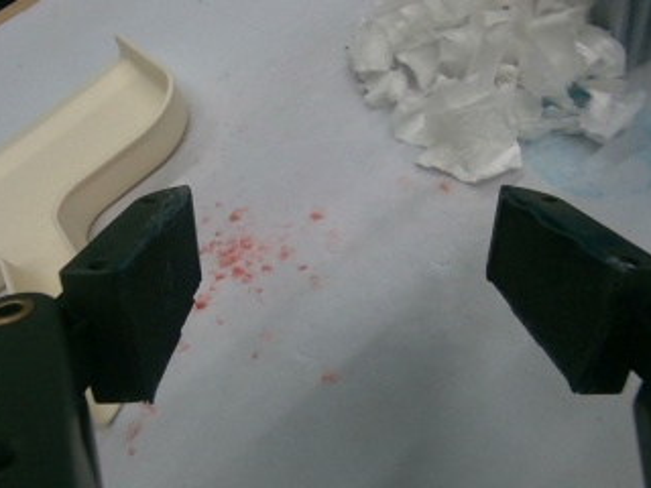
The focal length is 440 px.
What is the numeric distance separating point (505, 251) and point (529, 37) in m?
0.124

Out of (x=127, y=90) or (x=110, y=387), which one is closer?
(x=110, y=387)

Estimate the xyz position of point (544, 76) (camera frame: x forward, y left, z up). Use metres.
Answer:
(0.167, -0.083, 0.063)

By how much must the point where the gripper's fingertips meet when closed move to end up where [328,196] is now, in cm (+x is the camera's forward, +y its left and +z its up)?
(5.6, 0.3, 1.3)

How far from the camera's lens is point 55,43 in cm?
29.1

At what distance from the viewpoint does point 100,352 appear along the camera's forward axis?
7.6 cm

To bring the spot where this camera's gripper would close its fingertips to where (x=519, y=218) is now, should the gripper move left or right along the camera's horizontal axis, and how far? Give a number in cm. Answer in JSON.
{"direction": "right", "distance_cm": 3.6}

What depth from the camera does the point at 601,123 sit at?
15.1 centimetres

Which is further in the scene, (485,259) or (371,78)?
(371,78)

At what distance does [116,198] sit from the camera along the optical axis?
18.7 cm

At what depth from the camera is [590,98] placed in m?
0.156

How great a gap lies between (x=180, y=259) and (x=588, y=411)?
0.105 meters

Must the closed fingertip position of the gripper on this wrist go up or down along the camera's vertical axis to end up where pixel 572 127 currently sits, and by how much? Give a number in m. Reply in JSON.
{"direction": "up", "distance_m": 0.036}

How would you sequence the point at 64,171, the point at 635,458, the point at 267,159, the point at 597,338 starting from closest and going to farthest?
the point at 597,338, the point at 635,458, the point at 267,159, the point at 64,171

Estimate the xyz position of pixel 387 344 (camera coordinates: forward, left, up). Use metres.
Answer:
(0.129, -0.018, -0.029)

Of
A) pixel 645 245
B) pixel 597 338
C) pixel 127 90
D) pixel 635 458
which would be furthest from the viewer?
pixel 127 90

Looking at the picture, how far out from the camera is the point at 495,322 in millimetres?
125

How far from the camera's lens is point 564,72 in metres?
0.163

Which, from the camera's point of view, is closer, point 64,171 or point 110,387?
point 110,387

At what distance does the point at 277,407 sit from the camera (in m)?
0.127

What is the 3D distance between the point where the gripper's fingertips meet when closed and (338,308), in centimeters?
4.0

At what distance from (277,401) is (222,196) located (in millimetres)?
86

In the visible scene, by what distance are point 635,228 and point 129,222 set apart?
0.137 m

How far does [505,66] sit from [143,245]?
15.8 centimetres

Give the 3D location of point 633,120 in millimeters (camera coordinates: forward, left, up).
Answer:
(149, -104, 42)

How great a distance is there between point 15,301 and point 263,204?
0.103 meters

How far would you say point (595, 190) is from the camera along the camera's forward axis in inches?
5.46
